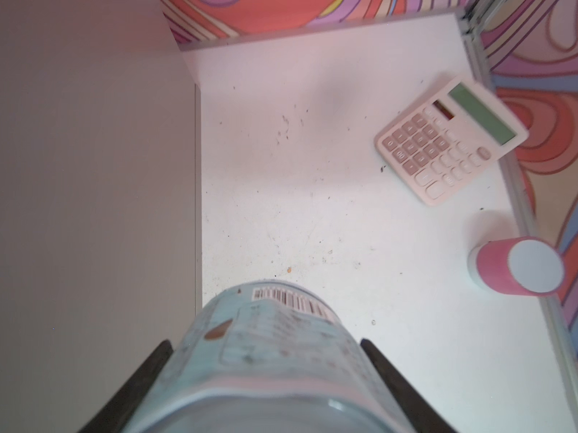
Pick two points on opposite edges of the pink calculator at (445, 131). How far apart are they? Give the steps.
True span ~ 12.7 cm
Opposite edges: (421, 99), (478, 174)
Apparent span = sqrt((478 - 421)**2 + (174 - 99)**2) = 94 px
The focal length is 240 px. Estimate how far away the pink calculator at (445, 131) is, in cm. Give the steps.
Depth = focal length * true span / apparent span = 240 * 12.7 / 94 = 32.4 cm
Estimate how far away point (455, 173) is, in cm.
33.4
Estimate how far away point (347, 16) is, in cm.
44.2
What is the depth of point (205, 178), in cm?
38.9
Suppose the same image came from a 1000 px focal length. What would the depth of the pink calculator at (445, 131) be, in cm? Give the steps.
Depth = focal length * true span / apparent span = 1000 * 12.7 / 94 = 135.1 cm
